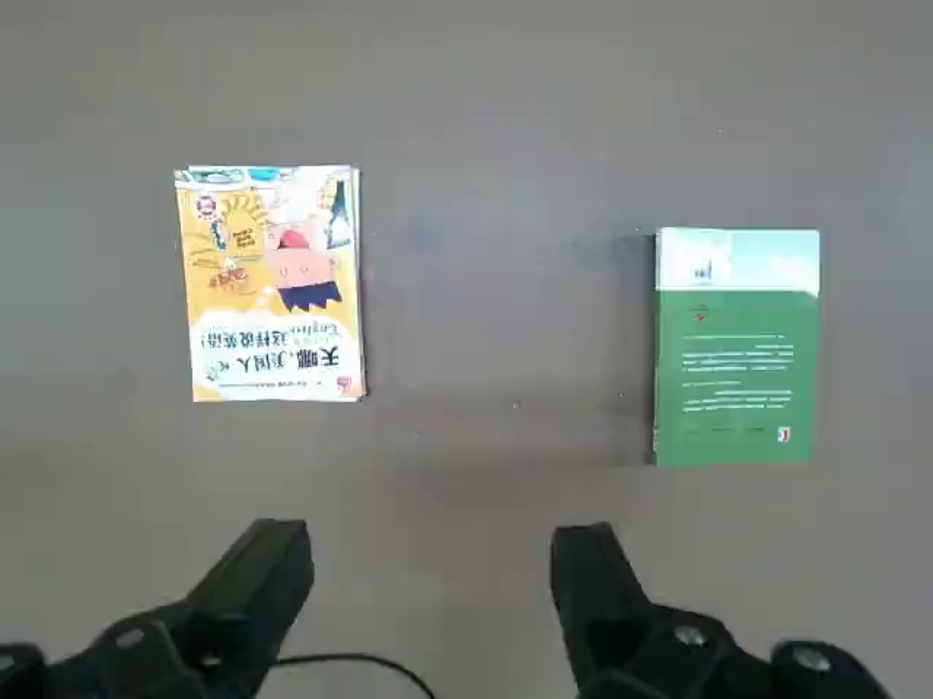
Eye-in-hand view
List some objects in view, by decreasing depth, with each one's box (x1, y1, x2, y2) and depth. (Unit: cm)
1. green book: [655, 227, 821, 467]; 57.0 cm
2. yellow book: [175, 166, 366, 400]; 56.1 cm

